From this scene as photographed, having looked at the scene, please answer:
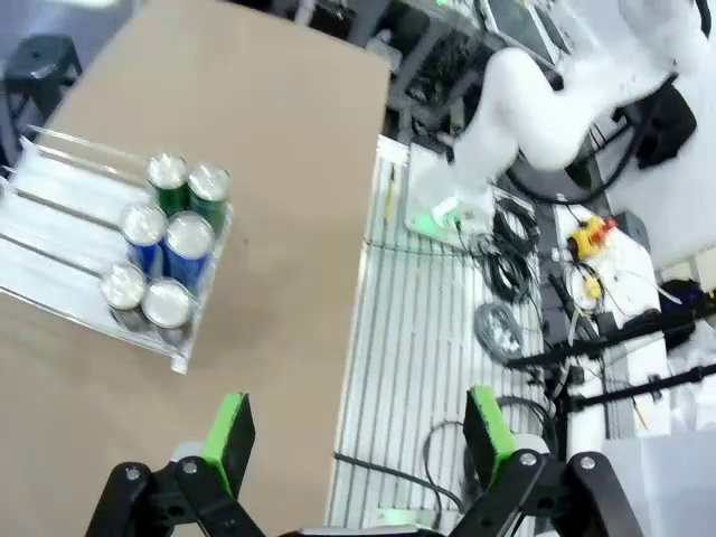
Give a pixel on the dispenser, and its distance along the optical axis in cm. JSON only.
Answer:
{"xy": [45, 241], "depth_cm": 44.7}

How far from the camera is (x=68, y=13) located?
1.517 metres

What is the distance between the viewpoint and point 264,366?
20.85 inches

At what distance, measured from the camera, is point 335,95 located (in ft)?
2.522

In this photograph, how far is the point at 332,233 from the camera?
649 millimetres

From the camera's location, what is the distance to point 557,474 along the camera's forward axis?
0.308ft

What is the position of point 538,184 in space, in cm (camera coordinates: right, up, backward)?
(119.2, 58.5, -247.2)

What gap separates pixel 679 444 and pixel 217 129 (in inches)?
40.67

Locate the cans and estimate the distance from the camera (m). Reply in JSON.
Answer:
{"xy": [169, 241], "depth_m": 0.395}

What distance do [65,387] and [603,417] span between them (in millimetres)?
1148

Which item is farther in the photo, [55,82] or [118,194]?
[55,82]

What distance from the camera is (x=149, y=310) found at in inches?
14.87

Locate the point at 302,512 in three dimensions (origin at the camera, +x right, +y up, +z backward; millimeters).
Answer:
(-78, -324, -470)

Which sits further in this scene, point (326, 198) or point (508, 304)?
point (508, 304)

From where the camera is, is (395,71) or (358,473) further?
(395,71)

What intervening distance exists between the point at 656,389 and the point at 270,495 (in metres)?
0.715

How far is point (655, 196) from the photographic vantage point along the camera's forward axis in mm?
1997

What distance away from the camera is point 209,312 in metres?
0.526

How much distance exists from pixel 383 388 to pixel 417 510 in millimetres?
249
